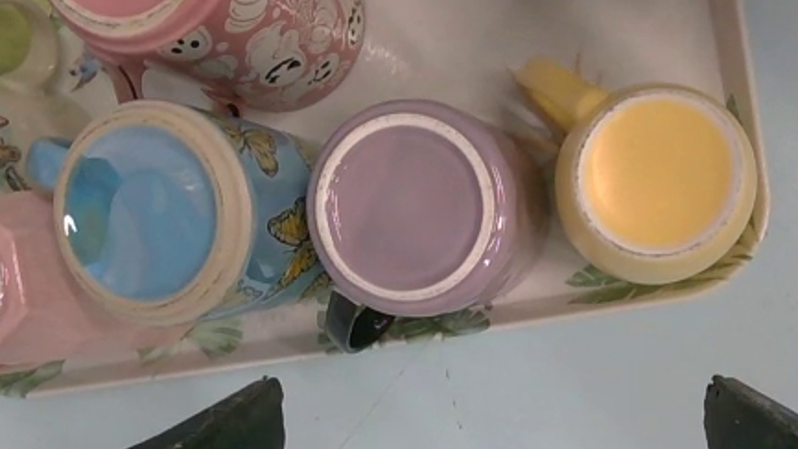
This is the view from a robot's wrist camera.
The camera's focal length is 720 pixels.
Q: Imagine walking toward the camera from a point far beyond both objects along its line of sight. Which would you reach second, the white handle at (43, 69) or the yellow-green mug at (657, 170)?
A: the yellow-green mug
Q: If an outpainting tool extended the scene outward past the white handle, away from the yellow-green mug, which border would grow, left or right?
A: left
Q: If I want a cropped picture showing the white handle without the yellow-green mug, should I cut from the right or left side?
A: right
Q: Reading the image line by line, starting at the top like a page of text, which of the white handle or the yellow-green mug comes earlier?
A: the white handle
